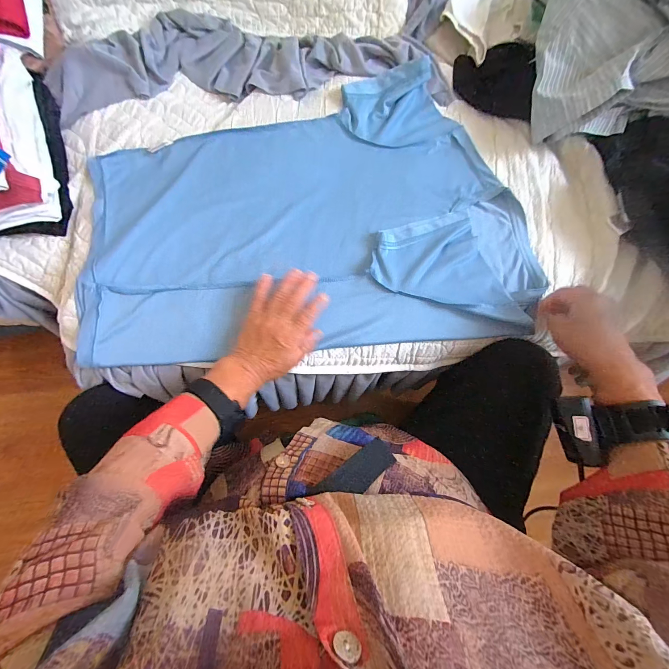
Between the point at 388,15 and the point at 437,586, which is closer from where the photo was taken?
the point at 437,586

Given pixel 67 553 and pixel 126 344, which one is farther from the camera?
pixel 126 344

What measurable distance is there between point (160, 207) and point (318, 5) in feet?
1.500

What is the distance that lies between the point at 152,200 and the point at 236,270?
0.173 metres

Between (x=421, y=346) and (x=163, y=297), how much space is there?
14.60 inches

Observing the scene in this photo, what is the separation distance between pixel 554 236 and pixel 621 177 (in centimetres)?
11.5

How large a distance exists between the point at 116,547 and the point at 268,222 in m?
0.403

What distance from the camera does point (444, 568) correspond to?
0.200 meters

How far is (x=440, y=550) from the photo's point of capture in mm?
209

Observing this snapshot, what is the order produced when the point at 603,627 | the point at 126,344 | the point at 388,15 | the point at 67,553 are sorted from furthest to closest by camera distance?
the point at 388,15
the point at 126,344
the point at 67,553
the point at 603,627

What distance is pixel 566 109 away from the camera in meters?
0.420

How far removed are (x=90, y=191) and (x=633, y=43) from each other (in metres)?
0.786

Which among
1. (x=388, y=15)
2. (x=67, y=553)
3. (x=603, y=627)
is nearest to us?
(x=603, y=627)

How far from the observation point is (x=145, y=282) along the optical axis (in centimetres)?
42.9

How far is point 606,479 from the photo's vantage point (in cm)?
29.3

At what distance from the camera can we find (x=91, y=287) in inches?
16.16

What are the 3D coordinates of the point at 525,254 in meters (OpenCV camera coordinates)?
(0.274, -0.115, 0.435)

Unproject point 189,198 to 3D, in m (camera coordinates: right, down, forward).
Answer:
(-0.219, -0.206, 0.459)

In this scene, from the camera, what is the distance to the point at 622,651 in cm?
16.1

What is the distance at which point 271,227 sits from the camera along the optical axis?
455mm

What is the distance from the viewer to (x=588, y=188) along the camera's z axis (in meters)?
0.465

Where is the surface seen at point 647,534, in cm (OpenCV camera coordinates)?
(26.1, 16.7, 25.4)

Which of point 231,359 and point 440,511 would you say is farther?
point 231,359
